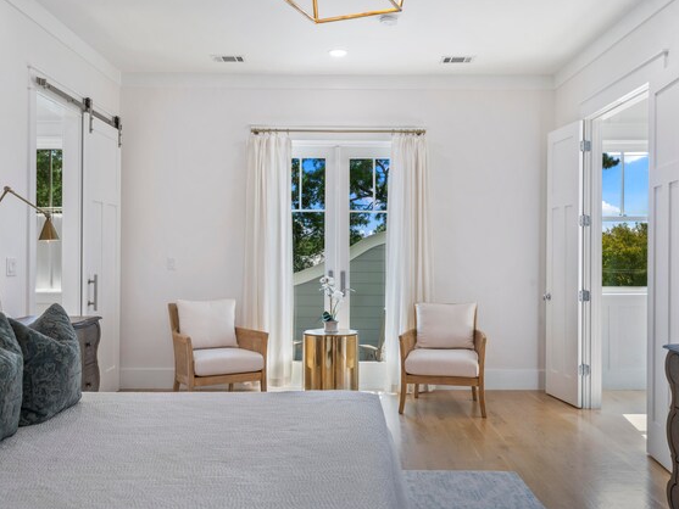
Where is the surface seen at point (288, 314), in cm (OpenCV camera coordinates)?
(-47, 55, 545)

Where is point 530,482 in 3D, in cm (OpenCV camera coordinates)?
(104, 124, 320)

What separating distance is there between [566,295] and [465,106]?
1978 mm

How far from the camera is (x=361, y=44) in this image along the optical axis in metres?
4.71

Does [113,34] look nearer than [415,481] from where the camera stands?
No

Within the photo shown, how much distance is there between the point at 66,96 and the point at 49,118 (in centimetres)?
147

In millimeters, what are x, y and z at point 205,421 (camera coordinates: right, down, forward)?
(-469, 587, 2086)

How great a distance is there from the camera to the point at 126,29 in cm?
447

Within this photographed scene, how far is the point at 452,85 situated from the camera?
556 cm

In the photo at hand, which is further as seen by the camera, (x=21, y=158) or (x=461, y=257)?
(x=461, y=257)

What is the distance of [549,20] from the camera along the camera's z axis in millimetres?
4214

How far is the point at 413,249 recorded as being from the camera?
5.42 metres

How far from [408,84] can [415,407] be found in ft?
9.63

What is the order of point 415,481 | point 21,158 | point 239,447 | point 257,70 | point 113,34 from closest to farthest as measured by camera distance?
point 239,447 < point 415,481 < point 21,158 < point 113,34 < point 257,70

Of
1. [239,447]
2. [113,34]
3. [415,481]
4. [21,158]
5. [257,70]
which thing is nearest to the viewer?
[239,447]

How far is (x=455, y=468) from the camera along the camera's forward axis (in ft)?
11.3

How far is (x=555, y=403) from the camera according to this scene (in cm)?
500

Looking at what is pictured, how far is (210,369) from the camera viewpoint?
4583 mm

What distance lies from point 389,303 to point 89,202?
8.87 feet

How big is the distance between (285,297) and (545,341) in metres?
2.44

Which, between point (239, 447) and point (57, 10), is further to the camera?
point (57, 10)

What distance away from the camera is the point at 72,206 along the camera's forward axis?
4.59 meters

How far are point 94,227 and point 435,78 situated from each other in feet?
10.8
